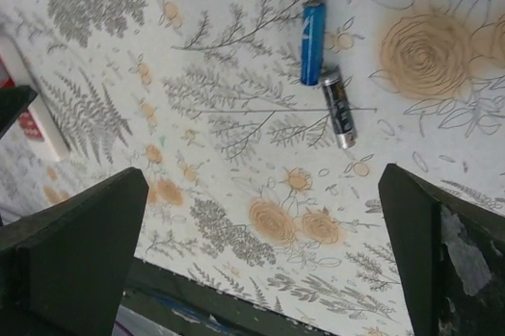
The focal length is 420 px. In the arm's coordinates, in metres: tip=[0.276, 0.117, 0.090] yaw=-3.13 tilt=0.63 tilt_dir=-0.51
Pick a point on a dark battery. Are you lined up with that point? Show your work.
Dark battery: pixel (331, 81)
Spot straight below the gripper: (355, 77)
Error right in the picture ≈ -0.010 m
Error up in the picture ≈ -0.001 m
Picture right, in the arm's axes = (cos(yaw), sin(yaw)) = (cos(-3.13), sin(-3.13)) = (-1.000, -0.012)
Picture up, in the arm's axes = (-sin(yaw), cos(yaw)) = (0.012, -1.000)
Move = error right · picture right + error up · picture up = -0.010 · (-1.000, -0.012) + (-0.001) · (0.012, -1.000) = (0.010, 0.001) m
Target = tip + move = (0.276, 0.117) + (0.010, 0.001) = (0.286, 0.118) m
Distance to move = √(0.010² + 0.001²) = 0.010 m
Lined up (within 0.02 m)? 0.010 < 0.02, so yes
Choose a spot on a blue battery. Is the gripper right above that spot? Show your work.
Blue battery: pixel (313, 9)
Spot straight below the gripper: (355, 77)
Error right in the picture ≈ -0.021 m
Error up in the picture ≈ 0.035 m
Picture right, in the arm's axes = (cos(yaw), sin(yaw)) = (cos(-3.13), sin(-3.13)) = (-1.000, -0.012)
Picture up, in the arm's axes = (-sin(yaw), cos(yaw)) = (0.012, -1.000)
Move = error right · picture right + error up · picture up = -0.021 · (-1.000, -0.012) + 0.035 · (0.012, -1.000) = (0.021, -0.035) m
Target = tip + move = (0.276, 0.117) + (0.021, -0.035) = (0.297, 0.082) m
Distance to move = √(0.021² + (-0.035)²) = 0.041 m
Lined up (within 0.02 m)? 0.041 ≥ 0.02, so no
